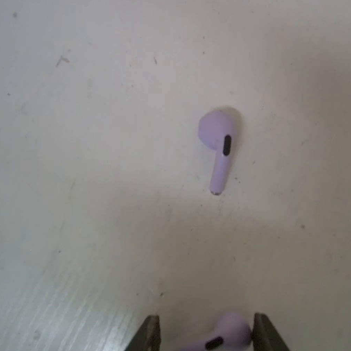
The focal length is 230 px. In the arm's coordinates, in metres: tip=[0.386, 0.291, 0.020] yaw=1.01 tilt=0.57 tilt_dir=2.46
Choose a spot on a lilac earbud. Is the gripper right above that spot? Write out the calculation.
Lilac earbud: at (213, 341)
Spot straight below the gripper: (202, 320)
Gap right in the image ≈ 0.005 m
Gap up in the image ≈ -0.008 m
Image right, in the arm's axes = (cos(yaw), sin(yaw)) = (cos(1.01), sin(1.01)) = (0.532, 0.847)
Image up, in the arm's axes = (-sin(yaw), cos(yaw)) = (-0.847, 0.532)
Move = gap right · image right + gap up · image up = 0.005 · (0.532, 0.847) + (-0.008) · (-0.847, 0.532) = (0.009, 0.000) m
Target = tip + move = (0.386, 0.291) + (0.009, 0.000) = (0.395, 0.291) m
Length of the move = √(0.009² + 0.000²) = 0.009 m
Lined up (within 0.02 m)? 0.009 < 0.02, so yes
